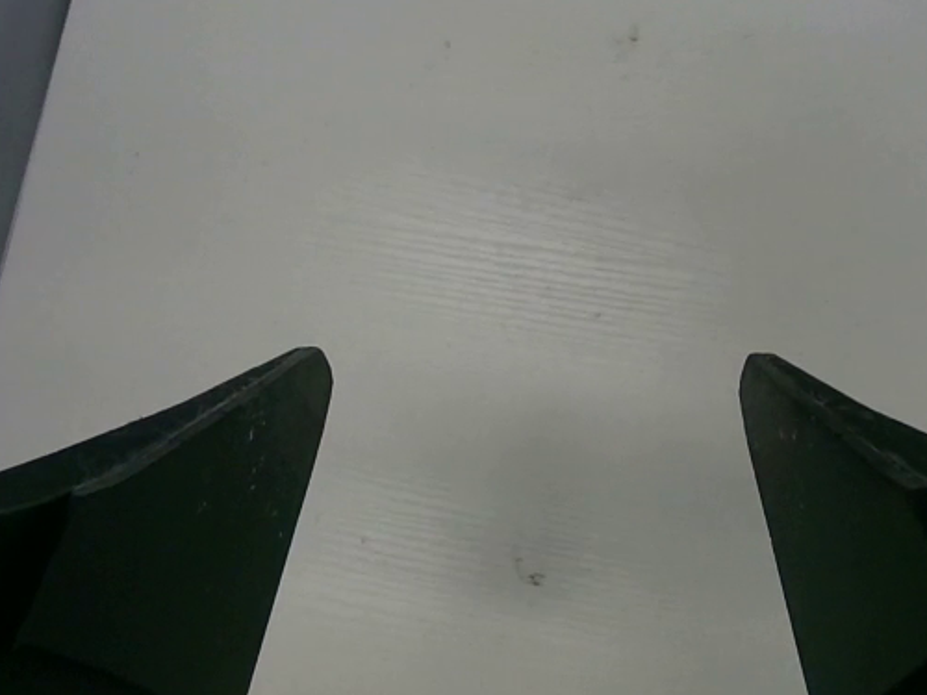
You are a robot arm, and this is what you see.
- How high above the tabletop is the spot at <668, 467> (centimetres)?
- 0.0 cm
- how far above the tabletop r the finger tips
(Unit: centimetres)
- 20.6 cm
